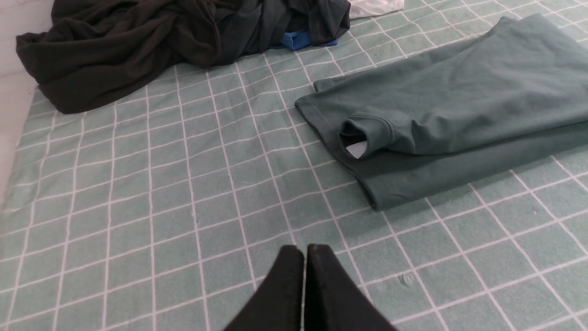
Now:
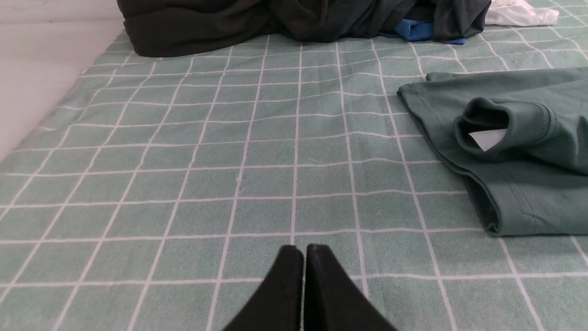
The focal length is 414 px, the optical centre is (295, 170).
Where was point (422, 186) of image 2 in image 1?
[327, 184]
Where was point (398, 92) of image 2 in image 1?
[295, 105]
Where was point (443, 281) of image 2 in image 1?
[351, 251]
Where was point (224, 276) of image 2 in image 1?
[207, 292]
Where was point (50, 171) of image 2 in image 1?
[35, 248]
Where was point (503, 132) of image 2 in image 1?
[366, 144]
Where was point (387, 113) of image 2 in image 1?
[291, 126]
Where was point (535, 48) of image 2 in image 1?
[390, 37]
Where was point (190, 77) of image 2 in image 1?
[120, 127]
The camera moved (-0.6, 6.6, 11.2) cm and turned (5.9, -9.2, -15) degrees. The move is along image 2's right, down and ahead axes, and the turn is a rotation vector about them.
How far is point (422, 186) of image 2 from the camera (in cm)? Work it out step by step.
Same point in image 1: (327, 184)
Lens distortion: small
Without the rotation = (327, 184) rotated by (-5.9, 9.2, 15) degrees = (385, 244)
Disparity in y = 244 - 186 = 58 px
Pixels from centre = 244 - 170 = 74 px
Depth = (focal length · move down - pixels from centre · move ahead) / disparity = (414 · 6.6 - 74 · 11.2) / 58 = (2732.4 - 828.8) / 58 = 1903.6 / 58 = 32.8 cm
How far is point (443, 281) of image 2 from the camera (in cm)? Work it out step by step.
Same point in image 1: (351, 251)
Lens distortion: small
Without the rotation = (351, 251) rotated by (-5.9, 9.2, 15) degrees = (392, 321)
Disparity in x = 392 - 443 = -51 px
Pixels from centre = 392 - 295 = 97 px
Depth = (focal length · move right - pixels from centre · move ahead) / disparity = (414 · (-0.6) - 97 · 11.2) / (-51) = (-248.4 - 1086.4) / (-51) = -1334.8 / (-51) = 26.2 cm
